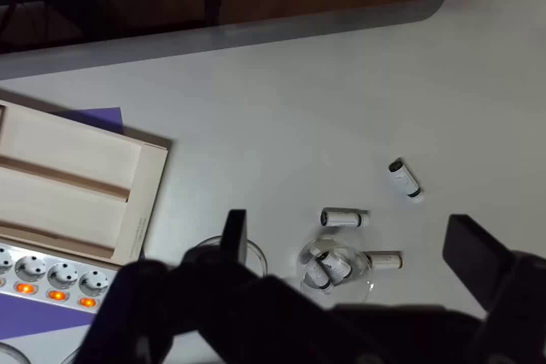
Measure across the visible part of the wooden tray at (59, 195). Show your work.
True span ≈ 18.2 cm
Edges: (27, 243), (60, 118)
Span in the image = √((60 - 27)² + (243 - 118)²) = 129 px
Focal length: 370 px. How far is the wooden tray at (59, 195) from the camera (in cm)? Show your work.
Depth = focal length · true span / span in the image = 370 · 18.2 / 129 = 52.2 cm
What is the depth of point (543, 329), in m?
0.08
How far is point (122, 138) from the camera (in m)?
0.53
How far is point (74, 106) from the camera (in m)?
0.52
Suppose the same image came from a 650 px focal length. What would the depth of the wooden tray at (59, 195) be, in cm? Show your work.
Depth = focal length · true span / span in the image = 650 · 18.2 / 129 = 91.7 cm
